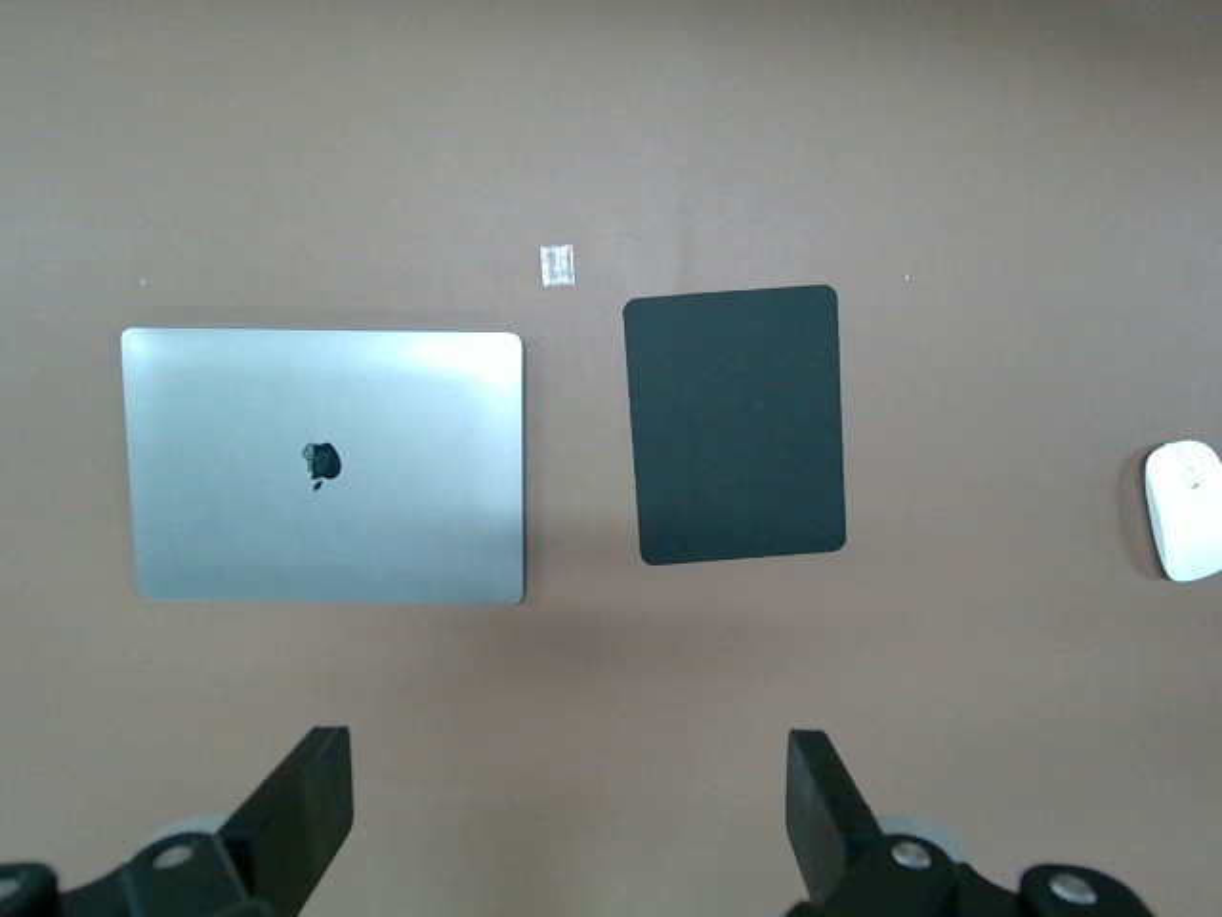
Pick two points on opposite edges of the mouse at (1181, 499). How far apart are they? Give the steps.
Physical size ≈ 11.1 cm
Opposite edges: (1181, 442), (1181, 581)
Size in pixels = 581 - 442 = 139 px
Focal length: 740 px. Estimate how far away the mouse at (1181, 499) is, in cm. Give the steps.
Distance = focal length × physical size / size in pixels = 740 × 11.1 / 139 = 59.1 cm
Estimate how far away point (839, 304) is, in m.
0.562
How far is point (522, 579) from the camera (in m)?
0.581
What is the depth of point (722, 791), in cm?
61.3
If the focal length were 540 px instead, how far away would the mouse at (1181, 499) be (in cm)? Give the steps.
Distance = focal length × physical size / size in pixels = 540 × 11.1 / 139 = 43.1 cm
